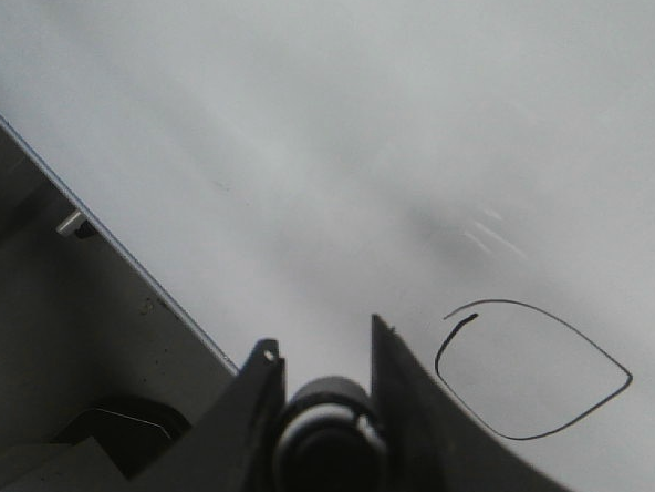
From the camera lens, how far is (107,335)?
122.4 cm

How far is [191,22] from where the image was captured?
307 mm

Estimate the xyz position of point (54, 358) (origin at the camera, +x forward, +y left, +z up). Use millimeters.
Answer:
(1221, 606, -249)

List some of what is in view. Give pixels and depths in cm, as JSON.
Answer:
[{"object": "whiteboard", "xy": [303, 110], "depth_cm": 28.5}]

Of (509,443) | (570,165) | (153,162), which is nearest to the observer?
(570,165)

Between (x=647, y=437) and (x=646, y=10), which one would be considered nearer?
(x=646, y=10)

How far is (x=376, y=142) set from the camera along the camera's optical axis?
0.867ft

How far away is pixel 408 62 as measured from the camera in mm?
233

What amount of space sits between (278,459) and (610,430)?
0.769 feet

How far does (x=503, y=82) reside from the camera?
0.211 meters

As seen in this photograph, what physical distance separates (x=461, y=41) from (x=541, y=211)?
0.076 meters

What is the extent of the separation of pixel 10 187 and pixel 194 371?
1.871ft

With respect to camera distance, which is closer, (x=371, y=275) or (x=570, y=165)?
(x=570, y=165)

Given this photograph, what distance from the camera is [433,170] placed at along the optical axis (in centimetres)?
25.1

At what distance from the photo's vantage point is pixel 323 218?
1.034ft

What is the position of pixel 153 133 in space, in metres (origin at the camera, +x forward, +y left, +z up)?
(0.389, 0.125, 0.081)

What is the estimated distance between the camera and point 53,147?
1.700 ft

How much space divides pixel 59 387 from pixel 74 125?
925mm
